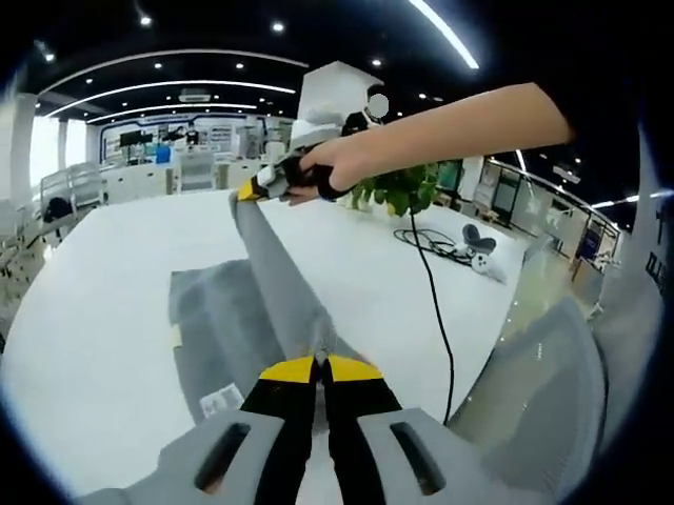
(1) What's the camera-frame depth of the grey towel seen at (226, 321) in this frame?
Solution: Around 28.9 cm.
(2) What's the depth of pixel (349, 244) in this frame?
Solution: Around 61.9 cm.
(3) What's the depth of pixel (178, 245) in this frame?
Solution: Around 45.3 cm.
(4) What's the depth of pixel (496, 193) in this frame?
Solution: Around 497.8 cm.
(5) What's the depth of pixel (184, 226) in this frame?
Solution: Around 55.3 cm.
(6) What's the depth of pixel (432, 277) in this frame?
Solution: Around 50.9 cm.
